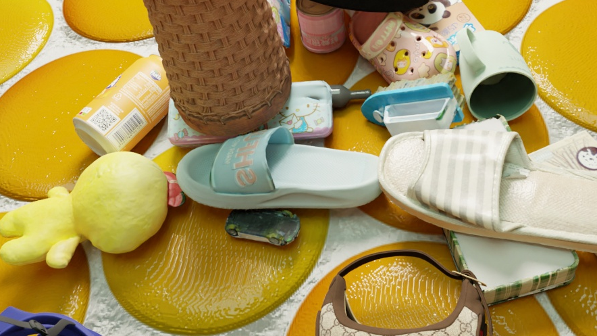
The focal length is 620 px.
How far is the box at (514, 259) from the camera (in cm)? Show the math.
Opposite edges: (461, 125), (548, 289)
Physical size across the line of sight ≈ 20.4 cm
Size in the image = √((548 − 461)² + (289 − 125)²) = 186 px
Distance = focal length × physical size ÷ size in the image = 620 × 20.4 ÷ 186 = 68.0 cm
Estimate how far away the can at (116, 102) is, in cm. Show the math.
Opposite edges: (84, 143), (164, 69)
Physical size across the line of sight ≈ 14.4 cm
Size in the image = √((164 − 84)² + (143 − 69)²) = 109 px
Distance = focal length × physical size ÷ size in the image = 620 × 14.4 ÷ 109 = 81.9 cm
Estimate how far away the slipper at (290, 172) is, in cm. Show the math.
Opposite edges: (176, 168), (378, 166)
Physical size across the line of sight ≈ 23.4 cm
Size in the image = √((378 − 176)² + (168 − 166)²) = 202 px
Distance = focal length × physical size ÷ size in the image = 620 × 23.4 ÷ 202 = 71.8 cm
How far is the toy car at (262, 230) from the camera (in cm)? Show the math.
Opposite edges: (225, 227), (300, 227)
Physical size across the line of sight ≈ 8.6 cm
Size in the image = 300 − 225 = 75 px
Distance = focal length × physical size ÷ size in the image = 620 × 8.6 ÷ 75 = 71.1 cm
